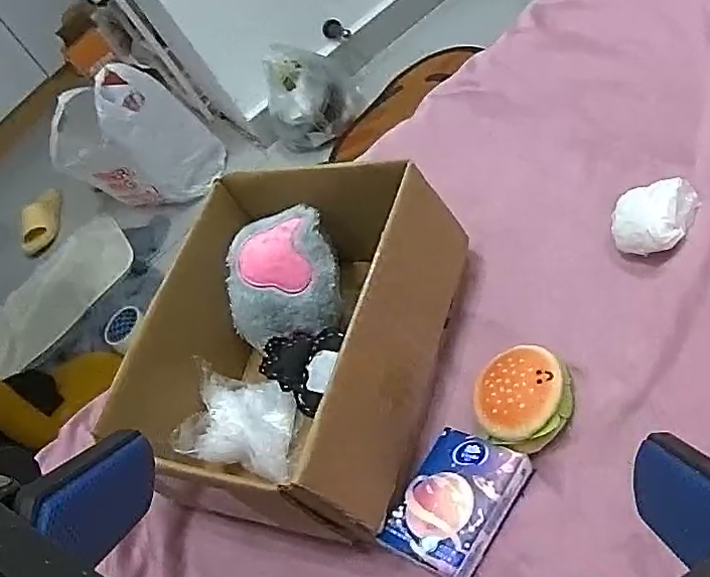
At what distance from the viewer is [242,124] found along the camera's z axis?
1.571 metres

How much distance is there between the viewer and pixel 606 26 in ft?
1.756

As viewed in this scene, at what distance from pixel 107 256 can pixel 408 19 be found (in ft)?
2.743

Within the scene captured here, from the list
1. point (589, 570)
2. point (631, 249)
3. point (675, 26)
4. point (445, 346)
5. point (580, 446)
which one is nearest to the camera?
point (589, 570)

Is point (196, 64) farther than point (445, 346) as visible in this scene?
Yes

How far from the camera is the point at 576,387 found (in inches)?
14.92

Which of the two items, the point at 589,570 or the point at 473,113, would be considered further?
the point at 473,113

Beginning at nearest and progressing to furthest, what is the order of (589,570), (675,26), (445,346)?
(589,570)
(445,346)
(675,26)

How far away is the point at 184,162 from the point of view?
58.86 inches

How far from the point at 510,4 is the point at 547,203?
1165 millimetres

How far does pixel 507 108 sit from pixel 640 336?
9.23 inches

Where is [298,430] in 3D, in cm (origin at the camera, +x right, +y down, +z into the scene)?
(-3.4, 8.5, 44.7)

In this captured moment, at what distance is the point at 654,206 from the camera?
0.384 metres

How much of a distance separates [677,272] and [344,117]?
1124 mm

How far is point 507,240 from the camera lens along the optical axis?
0.467m

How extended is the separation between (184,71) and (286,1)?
334mm

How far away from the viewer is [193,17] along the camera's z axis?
1362mm

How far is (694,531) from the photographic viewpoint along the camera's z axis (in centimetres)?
10.1

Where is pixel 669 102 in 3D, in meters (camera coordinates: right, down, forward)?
(0.209, -0.123, 0.459)

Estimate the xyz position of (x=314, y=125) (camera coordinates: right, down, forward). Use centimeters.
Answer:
(-7.8, -30.8, 140.1)

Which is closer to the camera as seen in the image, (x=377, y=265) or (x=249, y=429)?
(x=377, y=265)

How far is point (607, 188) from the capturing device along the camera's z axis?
44.6cm

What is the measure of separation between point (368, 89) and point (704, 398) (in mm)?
1276
